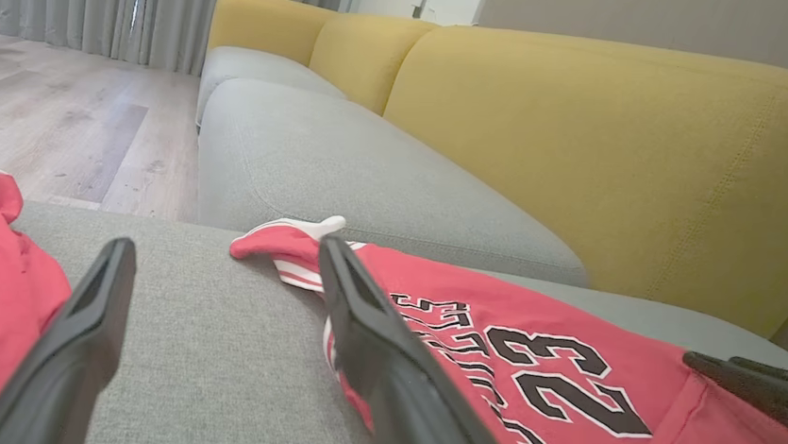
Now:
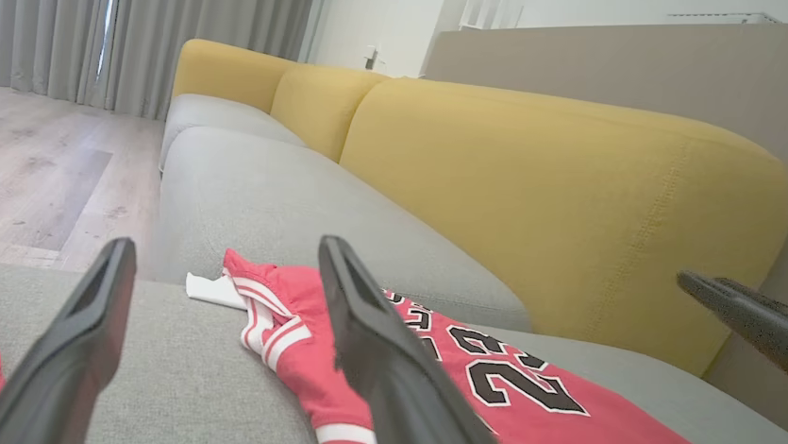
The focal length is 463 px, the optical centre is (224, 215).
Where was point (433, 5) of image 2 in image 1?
out of view
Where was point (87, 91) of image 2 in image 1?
[121, 45]
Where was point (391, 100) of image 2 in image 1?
[441, 50]
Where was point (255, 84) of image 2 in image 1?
[293, 35]
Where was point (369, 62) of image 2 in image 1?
[417, 10]
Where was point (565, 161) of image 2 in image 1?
[638, 111]
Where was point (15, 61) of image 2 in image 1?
[49, 15]
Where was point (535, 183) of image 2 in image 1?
[602, 136]
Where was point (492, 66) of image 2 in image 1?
[554, 12]
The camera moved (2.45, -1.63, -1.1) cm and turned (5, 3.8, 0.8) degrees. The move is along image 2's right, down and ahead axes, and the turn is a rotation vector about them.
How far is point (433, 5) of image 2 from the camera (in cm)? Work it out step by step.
Same point in image 1: out of view, so can't triangulate
Depth ≈ 184.1 cm
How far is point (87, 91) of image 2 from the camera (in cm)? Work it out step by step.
Same point in image 1: (121, 45)
Lens distortion: small
With the camera's turn undone = (121, 45) rotated by (-5, -3.8, -0.8) degrees = (89, 89)
Shift in x = 89 − 87 = 2 px, too small to triangulate
Depth ≈ 351.8 cm
